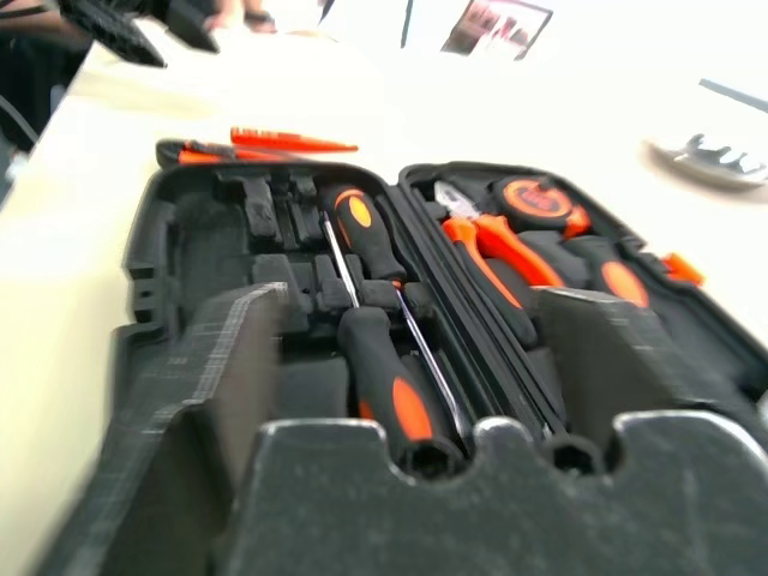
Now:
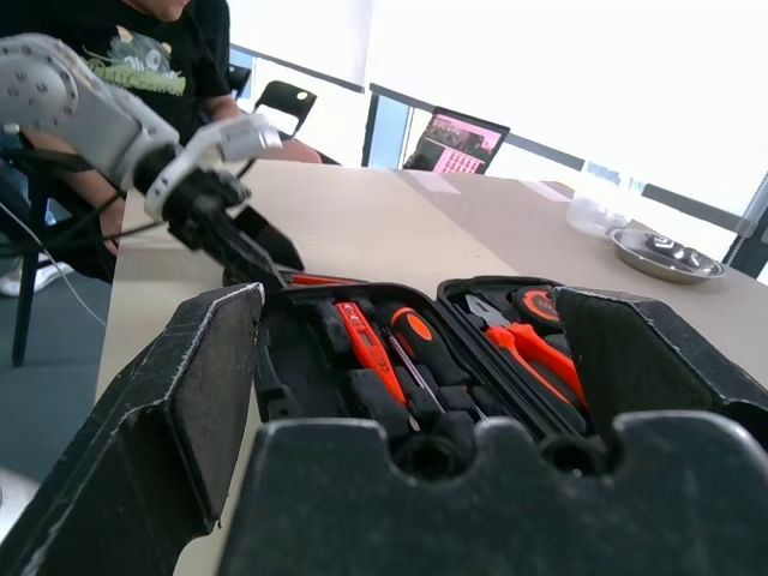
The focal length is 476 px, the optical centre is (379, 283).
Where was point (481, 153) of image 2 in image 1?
[522, 37]
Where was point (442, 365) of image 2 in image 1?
[374, 256]
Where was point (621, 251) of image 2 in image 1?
[657, 150]
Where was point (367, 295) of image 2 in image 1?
[312, 175]
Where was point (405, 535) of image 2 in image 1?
on the gripper
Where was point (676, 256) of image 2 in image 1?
[721, 160]
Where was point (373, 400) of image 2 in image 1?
hidden
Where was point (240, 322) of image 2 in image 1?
on the gripper
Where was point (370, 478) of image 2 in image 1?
on the gripper
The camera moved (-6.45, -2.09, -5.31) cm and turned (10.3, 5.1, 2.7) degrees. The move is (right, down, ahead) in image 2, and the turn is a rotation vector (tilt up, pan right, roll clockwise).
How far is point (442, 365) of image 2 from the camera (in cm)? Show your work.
In image 1: (374, 256)
Lens distortion: small
Corrected for the turn = (374, 256) rotated by (-10.3, -5.1, -2.7) degrees = (332, 343)
Shift in x = 332 - 442 = -110 px
Pixels from centre = 332 - 379 = -47 px
Depth = (focal length * move right - pixels from centre * move ahead) / shift = (476 * (-6.45) - (-47) * (-5.31)) / (-110) = (-3070.2 - 249.57) / (-110) = -3319.77 / (-110) = 30.2 cm
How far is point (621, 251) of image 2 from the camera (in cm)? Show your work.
In image 1: (657, 150)
Lens distortion: small
Corrected for the turn = (657, 150) rotated by (-10.3, -5.1, -2.7) degrees = (591, 232)
Shift in x = 591 - 621 = -30 px
Pixels from centre = 591 - 379 = 212 px
Depth = (focal length * move right - pixels from centre * move ahead) / shift = (476 * (-6.45) - 212 * (-5.31)) / (-30) = (-3070.2 - (-1125.72)) / (-30) = -1944.48 / (-30) = 64.8 cm
